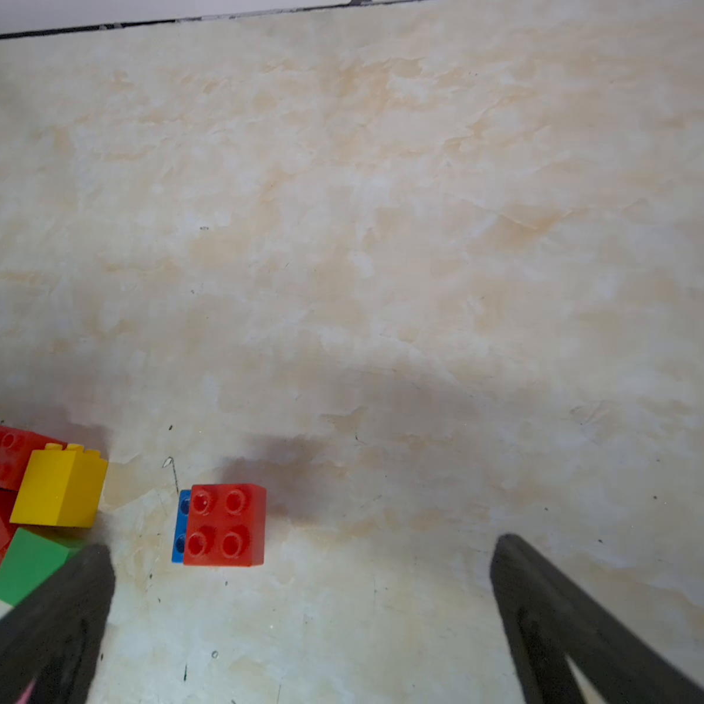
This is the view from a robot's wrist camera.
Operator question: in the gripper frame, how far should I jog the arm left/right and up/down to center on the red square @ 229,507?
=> left by 3.4cm, down by 5.6cm
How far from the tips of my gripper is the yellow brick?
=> 19.7cm
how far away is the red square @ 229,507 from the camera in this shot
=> 17.9cm
